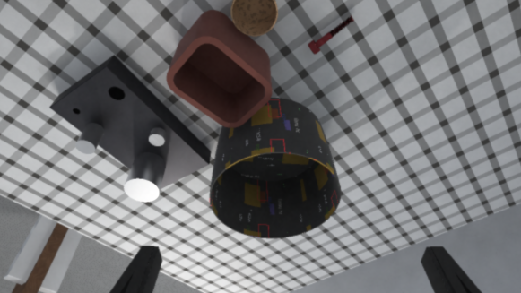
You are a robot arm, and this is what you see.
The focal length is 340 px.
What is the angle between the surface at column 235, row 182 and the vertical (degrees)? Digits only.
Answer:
3
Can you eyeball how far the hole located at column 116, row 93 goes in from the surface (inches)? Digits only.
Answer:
0.7
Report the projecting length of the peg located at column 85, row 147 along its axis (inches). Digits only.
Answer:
1.1
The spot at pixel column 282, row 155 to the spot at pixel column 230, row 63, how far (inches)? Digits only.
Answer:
5.0
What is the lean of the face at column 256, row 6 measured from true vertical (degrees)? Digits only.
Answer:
90
